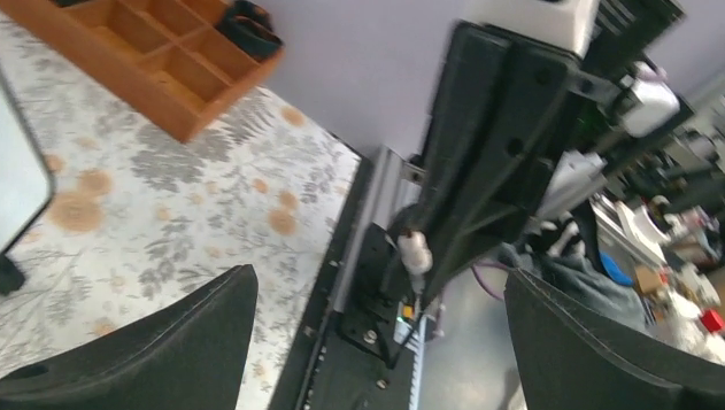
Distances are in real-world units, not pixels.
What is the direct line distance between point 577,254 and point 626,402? About 85.0 centimetres.
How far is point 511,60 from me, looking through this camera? About 22.0 centimetres.
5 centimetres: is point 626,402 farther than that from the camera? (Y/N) Y.
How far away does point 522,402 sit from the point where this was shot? About 63.8 centimetres.
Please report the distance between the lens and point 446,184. About 21.9 centimetres.
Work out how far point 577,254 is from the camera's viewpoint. About 84.9 centimetres.
